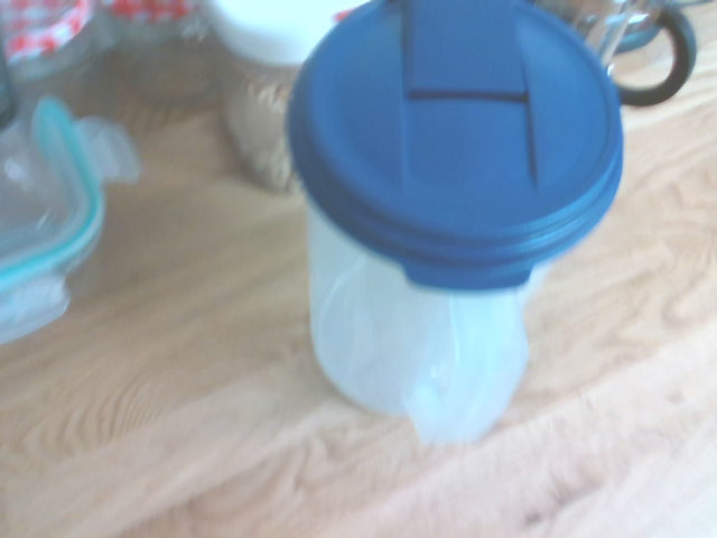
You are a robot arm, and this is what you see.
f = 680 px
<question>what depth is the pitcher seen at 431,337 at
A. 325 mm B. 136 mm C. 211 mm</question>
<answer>A.</answer>
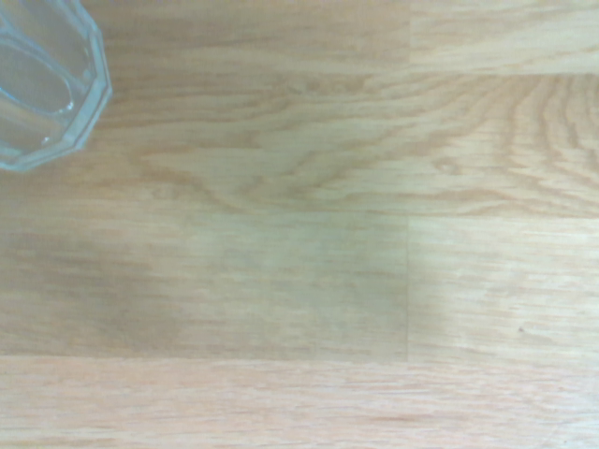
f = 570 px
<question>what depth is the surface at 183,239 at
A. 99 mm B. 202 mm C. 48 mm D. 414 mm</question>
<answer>B.</answer>
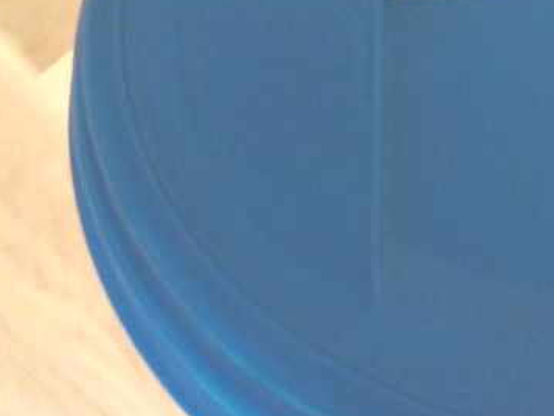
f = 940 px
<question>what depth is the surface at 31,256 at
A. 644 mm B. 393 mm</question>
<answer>B.</answer>
